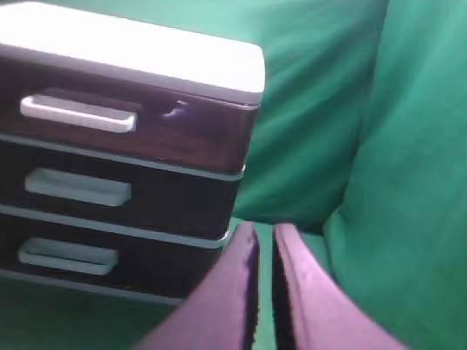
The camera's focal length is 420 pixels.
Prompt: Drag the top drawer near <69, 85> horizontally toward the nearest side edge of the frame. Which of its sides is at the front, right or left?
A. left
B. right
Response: A.

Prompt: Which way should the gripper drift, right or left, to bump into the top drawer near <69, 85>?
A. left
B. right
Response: A.

